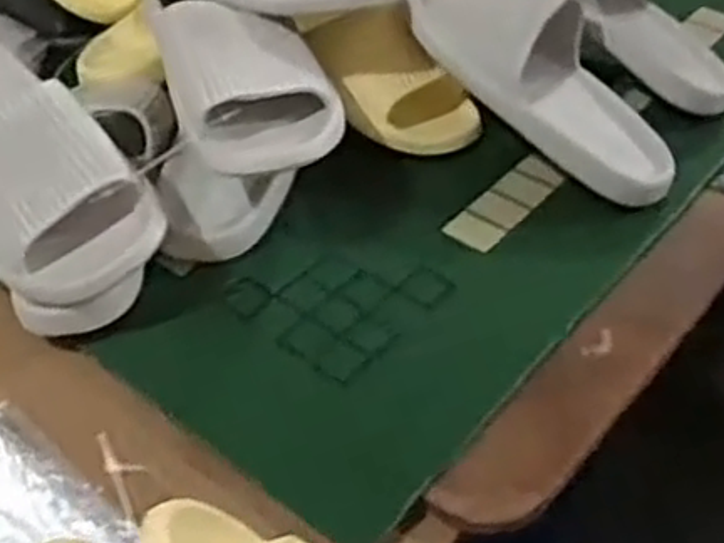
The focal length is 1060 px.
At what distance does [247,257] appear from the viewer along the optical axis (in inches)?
29.92

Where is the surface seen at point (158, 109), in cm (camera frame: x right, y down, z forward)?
(-15.8, -12.6, 81.3)

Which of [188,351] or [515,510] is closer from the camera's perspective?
[515,510]

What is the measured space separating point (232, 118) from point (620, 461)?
791 millimetres

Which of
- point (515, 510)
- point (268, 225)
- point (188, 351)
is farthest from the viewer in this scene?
point (268, 225)

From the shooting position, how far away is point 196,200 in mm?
785

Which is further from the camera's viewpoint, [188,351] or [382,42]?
[382,42]

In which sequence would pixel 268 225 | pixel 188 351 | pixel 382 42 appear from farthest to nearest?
1. pixel 382 42
2. pixel 268 225
3. pixel 188 351

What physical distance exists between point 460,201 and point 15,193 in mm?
323

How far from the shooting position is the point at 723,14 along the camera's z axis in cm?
99.4

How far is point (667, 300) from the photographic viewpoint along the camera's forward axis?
0.741 m

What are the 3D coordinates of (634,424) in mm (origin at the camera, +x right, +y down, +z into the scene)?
(333, 185, 1316)

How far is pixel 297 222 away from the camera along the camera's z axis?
788 millimetres

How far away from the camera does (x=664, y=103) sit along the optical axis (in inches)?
34.25

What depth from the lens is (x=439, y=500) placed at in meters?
0.621

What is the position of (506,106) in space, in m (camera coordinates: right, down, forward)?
(0.109, -0.125, 0.789)

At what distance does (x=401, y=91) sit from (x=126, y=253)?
26.8 centimetres

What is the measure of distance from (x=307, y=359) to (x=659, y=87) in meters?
0.389

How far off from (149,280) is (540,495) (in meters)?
0.307

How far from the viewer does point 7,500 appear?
607 mm

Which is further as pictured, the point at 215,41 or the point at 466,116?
the point at 466,116

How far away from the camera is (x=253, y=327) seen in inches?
28.14

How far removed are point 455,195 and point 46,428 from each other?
0.340 meters
